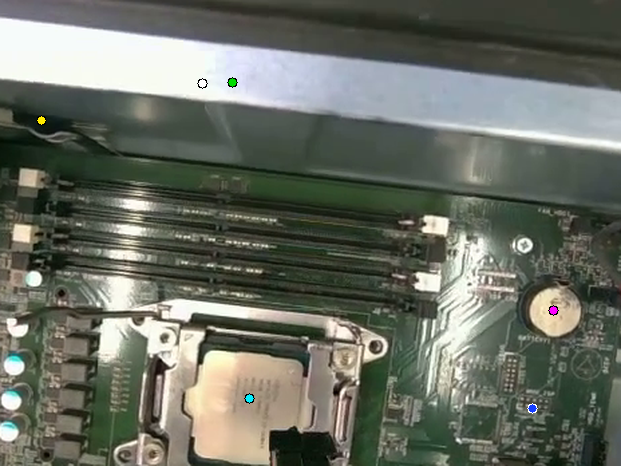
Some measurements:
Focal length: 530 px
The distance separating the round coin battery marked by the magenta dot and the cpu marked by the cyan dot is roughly 0.12 metres.
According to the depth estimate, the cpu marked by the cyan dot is 0.20 metres from the camera.
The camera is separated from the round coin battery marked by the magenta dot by 0.21 metres.
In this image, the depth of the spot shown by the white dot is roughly 0.06 metres.
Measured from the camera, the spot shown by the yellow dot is 0.17 metres away.
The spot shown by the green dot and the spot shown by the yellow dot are 0.14 metres apart.
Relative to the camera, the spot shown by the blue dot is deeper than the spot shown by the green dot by 0.16 metres.
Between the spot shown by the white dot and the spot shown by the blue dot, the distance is 0.21 metres.
